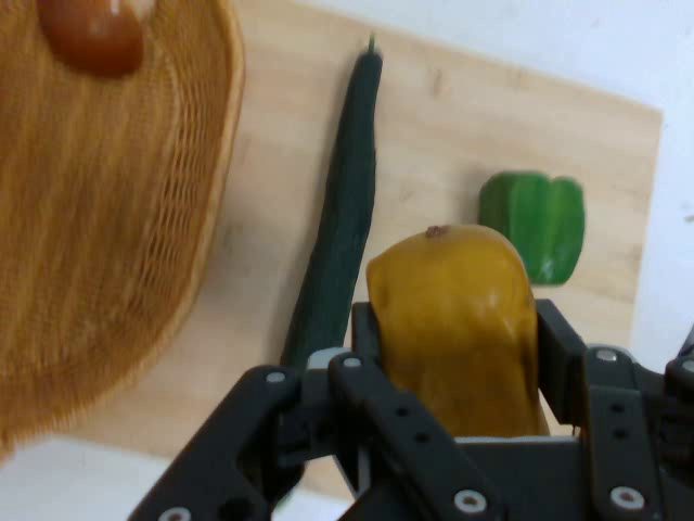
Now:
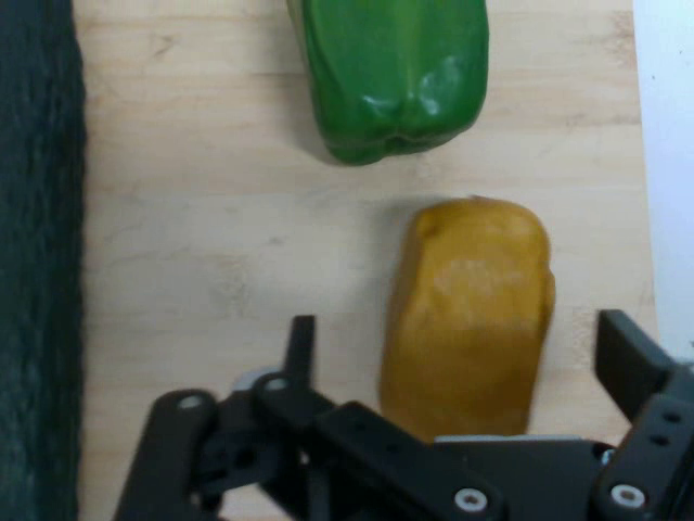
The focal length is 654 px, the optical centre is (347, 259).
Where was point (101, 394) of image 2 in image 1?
hidden
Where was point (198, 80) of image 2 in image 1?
[420, 216]
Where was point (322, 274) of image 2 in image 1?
hidden
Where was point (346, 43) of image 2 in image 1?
[521, 238]
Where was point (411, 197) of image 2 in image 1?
hidden
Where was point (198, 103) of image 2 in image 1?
[418, 228]
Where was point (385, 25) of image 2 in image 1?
[540, 234]
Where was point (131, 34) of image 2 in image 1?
[393, 182]
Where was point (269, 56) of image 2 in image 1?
[458, 214]
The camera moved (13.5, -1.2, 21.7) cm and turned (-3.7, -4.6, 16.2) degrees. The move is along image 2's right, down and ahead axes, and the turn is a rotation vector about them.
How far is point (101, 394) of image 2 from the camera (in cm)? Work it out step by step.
Match in image 1: hidden, so can't triangulate
Depth: about 24.2 cm
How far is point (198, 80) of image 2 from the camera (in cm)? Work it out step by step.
Match in image 1: (420, 216)
Lens distortion: small
Corrected for the turn = (420, 216) rotated by (3.7, 4.6, -16.2) degrees = (453, 147)
Disparity in x = 453 - 198 = 255 px
Pixels from centre = 453 - 347 = 106 px
Depth = (focal length * move right - pixels from centre * move ahead) / disparity = (654 * 13.5 - 106 * 21.7) / 255 = (8829 - 2300.2) / 255 = 6528.8 / 255 = 25.6 cm
